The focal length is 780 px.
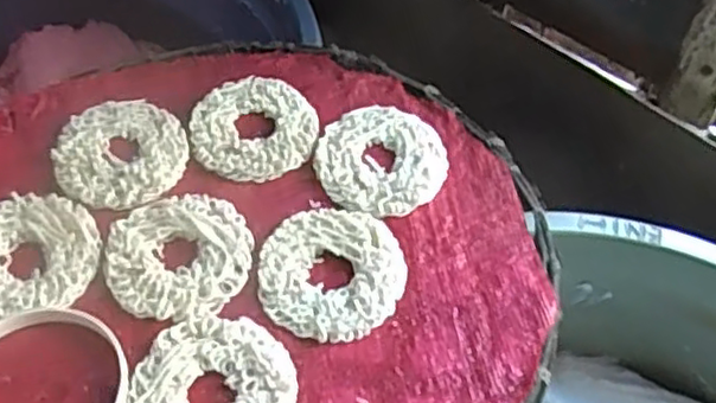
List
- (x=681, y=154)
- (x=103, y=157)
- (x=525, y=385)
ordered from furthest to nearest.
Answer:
(x=681, y=154), (x=103, y=157), (x=525, y=385)

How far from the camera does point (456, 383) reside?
1.290 ft

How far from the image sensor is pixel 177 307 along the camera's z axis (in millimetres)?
412

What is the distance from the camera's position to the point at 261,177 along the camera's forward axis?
475mm

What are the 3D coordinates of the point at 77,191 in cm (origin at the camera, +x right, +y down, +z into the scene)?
(-16.4, -0.6, 45.8)

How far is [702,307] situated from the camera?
48.3 cm

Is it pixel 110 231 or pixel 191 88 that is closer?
pixel 110 231

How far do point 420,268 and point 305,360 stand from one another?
0.082m

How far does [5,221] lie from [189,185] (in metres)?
0.103

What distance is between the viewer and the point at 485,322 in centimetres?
41.3

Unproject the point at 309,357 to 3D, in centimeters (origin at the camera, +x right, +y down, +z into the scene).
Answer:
(-2.5, 7.9, 40.6)

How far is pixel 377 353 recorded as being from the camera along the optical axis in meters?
0.406

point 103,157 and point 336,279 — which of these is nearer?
point 336,279

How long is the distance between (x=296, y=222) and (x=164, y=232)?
0.246ft

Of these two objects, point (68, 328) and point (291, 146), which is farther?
point (291, 146)

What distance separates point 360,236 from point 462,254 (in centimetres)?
5.8

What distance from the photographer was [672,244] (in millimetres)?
473

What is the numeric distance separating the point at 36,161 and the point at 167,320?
0.145 metres

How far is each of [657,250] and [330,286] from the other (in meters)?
0.199

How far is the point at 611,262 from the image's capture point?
1.586ft

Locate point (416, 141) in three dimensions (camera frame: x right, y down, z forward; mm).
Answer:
(36, -38, 486)

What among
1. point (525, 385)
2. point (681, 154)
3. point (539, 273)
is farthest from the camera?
point (681, 154)

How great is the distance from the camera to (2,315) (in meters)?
0.403
